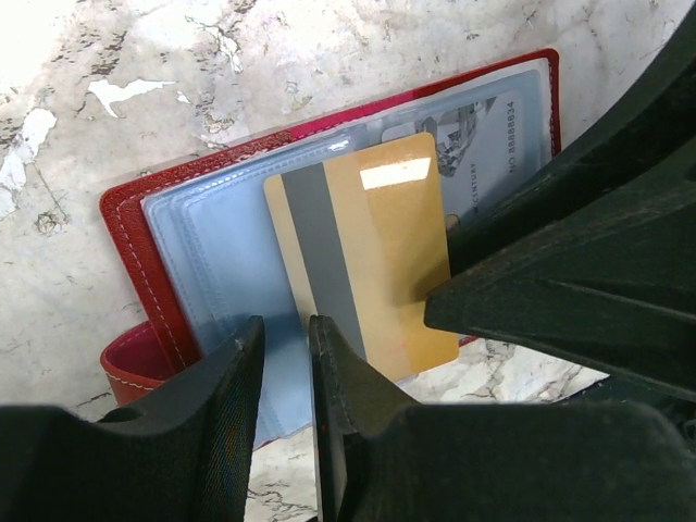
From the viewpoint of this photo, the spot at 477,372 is 0.212 m away.
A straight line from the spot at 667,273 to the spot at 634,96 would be 0.050 m long.
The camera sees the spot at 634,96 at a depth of 0.138 m.
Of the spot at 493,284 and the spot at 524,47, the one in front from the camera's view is the spot at 493,284.
